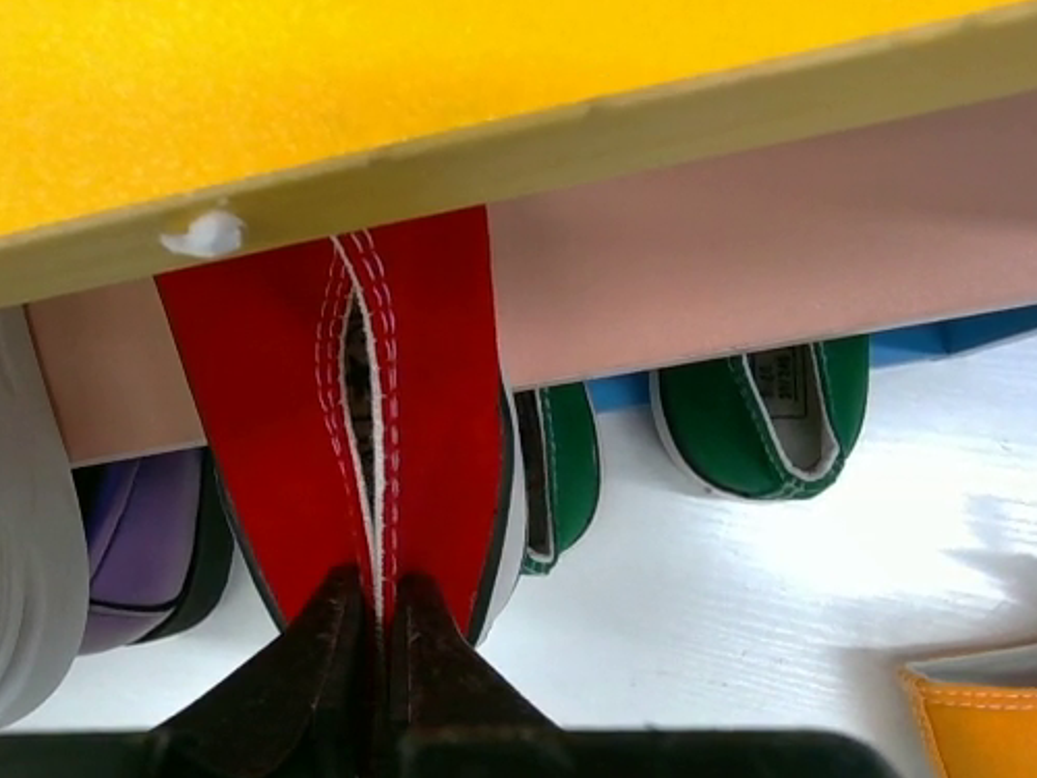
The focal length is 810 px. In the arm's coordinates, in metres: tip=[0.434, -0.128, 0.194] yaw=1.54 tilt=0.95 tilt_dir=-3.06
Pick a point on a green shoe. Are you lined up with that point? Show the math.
Green shoe: at (764, 426)
Going straight down, the gripper lands at: (468, 557)
Error right in the picture ≈ 0.091 m
Error up in the picture ≈ 0.039 m
Picture right, in the arm's axes = (cos(yaw), sin(yaw)) = (cos(1.54), sin(1.54)) = (0.031, 1.000)
Picture up, in the arm's axes = (-sin(yaw), cos(yaw)) = (-1.000, 0.031)
Move = error right × picture right + error up × picture up = 0.091 × (0.031, 1.000) + 0.039 × (-1.000, 0.031) = (-0.036, 0.092) m
Goal = tip + move = (0.434, -0.128) + (-0.036, 0.092) = (0.398, -0.036) m
Length of the move = √((-0.036)² + 0.092²) = 0.099 m
Lined up (within 0.02 m)? 0.099 ≥ 0.02, so no
